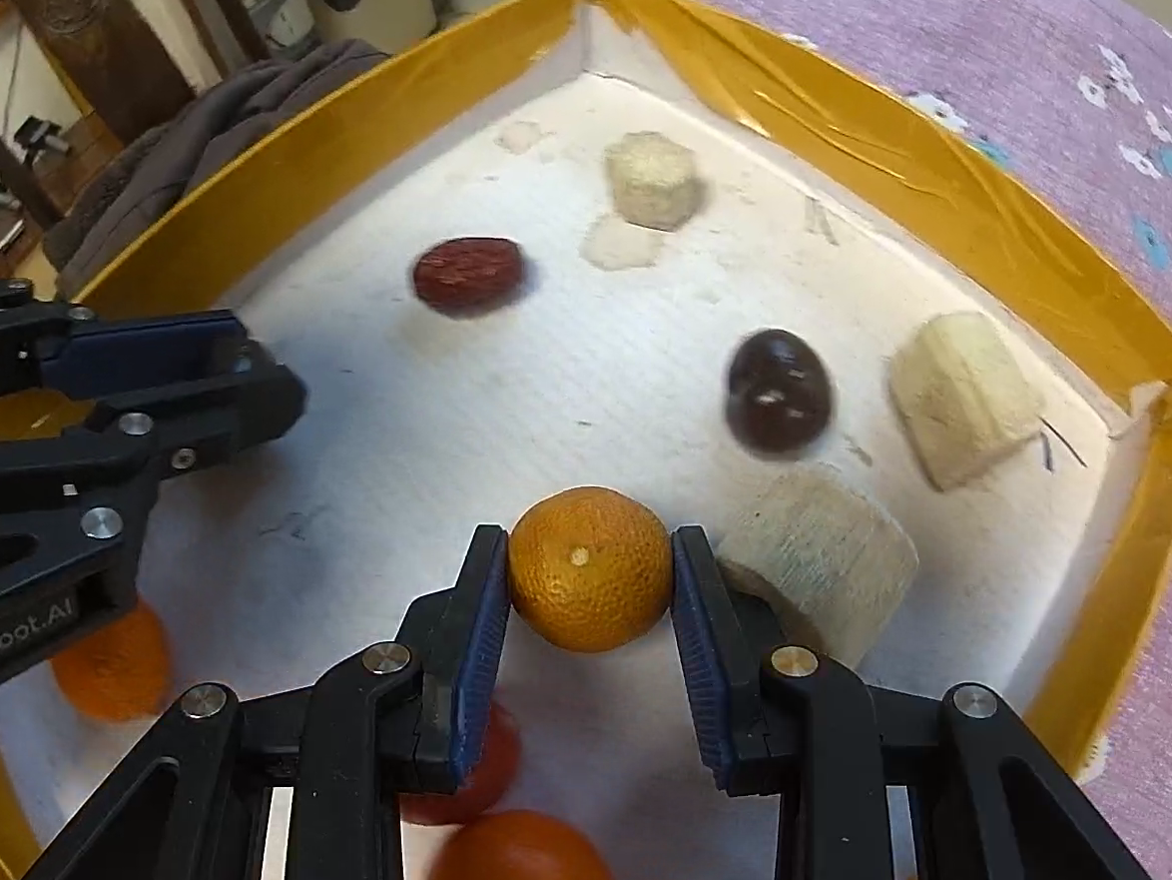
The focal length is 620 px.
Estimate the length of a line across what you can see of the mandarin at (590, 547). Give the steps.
Real span ≈ 3.1 cm
Endpoints: (590, 486), (590, 654)
Apparent span = 654 - 486 = 168 px
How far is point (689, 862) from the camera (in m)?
0.096
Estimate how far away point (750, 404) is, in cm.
12.7
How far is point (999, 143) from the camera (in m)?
0.190
